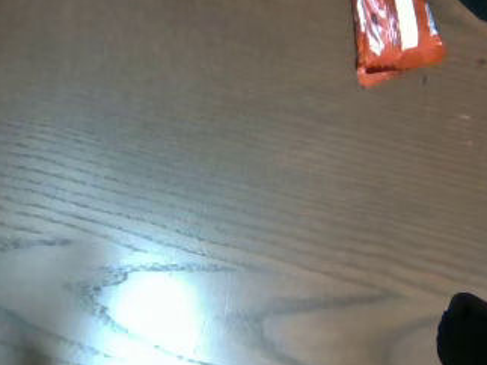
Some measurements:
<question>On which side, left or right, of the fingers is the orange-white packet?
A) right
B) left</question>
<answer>A)</answer>
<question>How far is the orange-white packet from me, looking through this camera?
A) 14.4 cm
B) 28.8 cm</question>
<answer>B)</answer>
